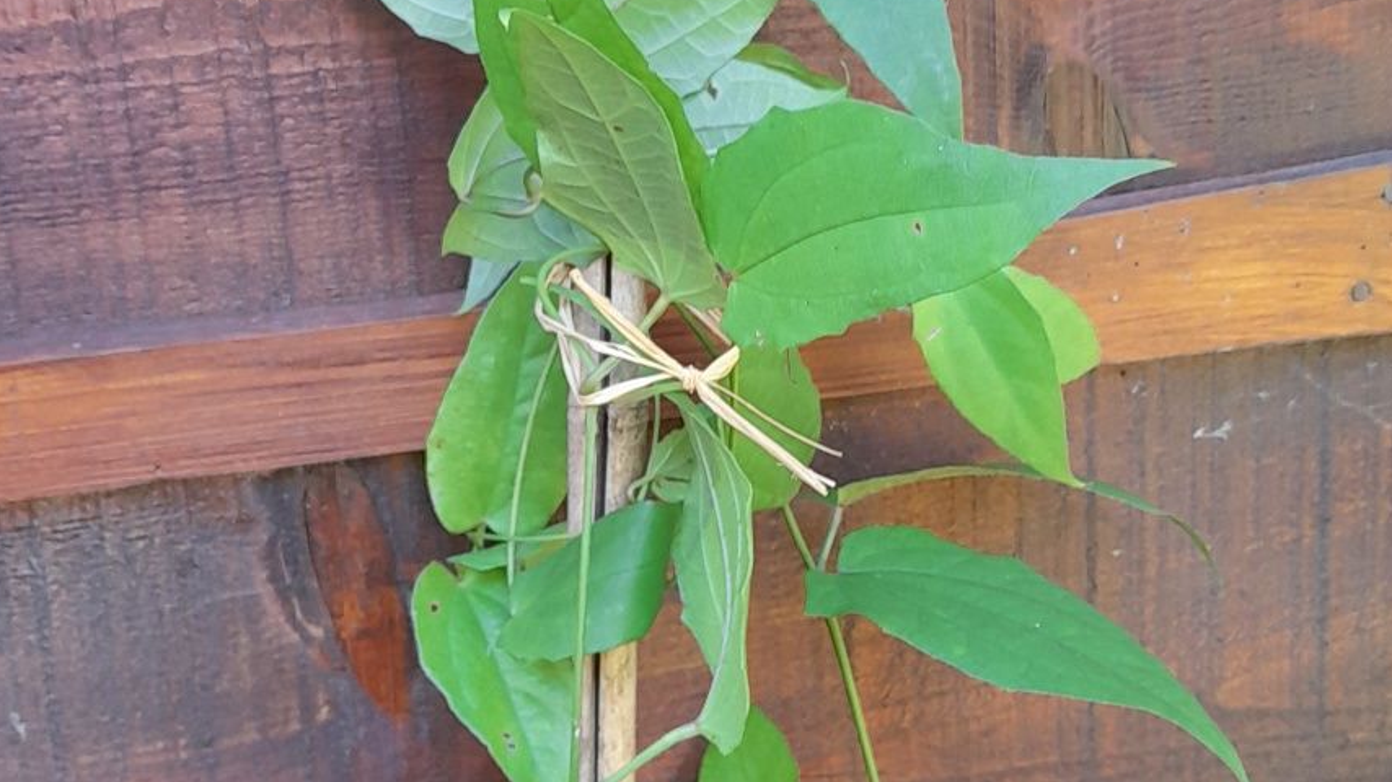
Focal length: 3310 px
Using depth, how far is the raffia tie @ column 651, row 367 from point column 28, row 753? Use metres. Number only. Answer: 0.287
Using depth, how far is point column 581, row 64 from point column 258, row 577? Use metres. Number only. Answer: 0.349
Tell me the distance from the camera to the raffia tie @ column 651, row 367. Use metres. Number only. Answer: 0.952
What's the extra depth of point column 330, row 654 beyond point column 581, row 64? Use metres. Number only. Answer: 0.310
